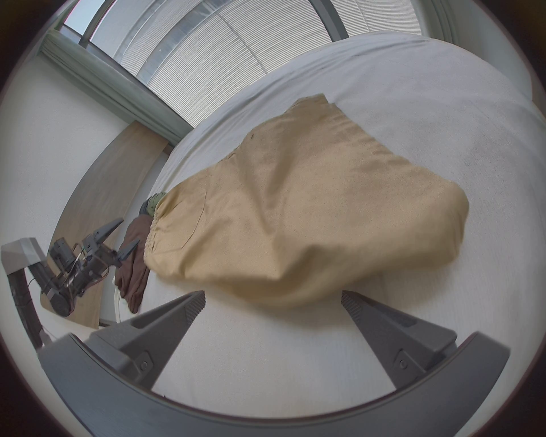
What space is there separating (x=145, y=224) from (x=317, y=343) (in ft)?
1.914

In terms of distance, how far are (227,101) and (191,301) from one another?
1.190m

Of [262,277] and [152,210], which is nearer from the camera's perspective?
[262,277]

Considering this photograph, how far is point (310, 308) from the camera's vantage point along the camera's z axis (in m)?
0.102

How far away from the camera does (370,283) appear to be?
0.088 metres

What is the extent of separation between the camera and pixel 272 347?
0.101 meters

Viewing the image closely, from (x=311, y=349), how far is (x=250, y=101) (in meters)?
0.651

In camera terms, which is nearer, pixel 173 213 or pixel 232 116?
pixel 173 213

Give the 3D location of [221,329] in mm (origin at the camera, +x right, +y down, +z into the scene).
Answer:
(-57, 122, 135)

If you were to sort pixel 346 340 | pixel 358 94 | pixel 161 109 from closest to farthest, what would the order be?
pixel 346 340 → pixel 358 94 → pixel 161 109

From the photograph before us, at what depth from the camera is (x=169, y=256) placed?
0.658 feet

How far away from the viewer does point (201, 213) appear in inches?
8.68

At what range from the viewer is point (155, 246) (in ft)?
0.836

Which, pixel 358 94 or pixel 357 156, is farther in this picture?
pixel 358 94

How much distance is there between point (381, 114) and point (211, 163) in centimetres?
36.0

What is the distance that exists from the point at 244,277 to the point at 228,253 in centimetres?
3.3

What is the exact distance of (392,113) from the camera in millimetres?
123

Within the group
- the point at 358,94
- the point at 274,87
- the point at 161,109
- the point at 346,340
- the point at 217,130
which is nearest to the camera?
the point at 346,340

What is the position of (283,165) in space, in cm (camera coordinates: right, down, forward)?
(1.2, -6.1, 16.4)

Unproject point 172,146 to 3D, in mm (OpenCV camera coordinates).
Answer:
(-932, -673, 1131)

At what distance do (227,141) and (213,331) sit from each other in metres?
0.406

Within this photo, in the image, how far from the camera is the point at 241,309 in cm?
13.4

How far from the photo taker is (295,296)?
98 mm
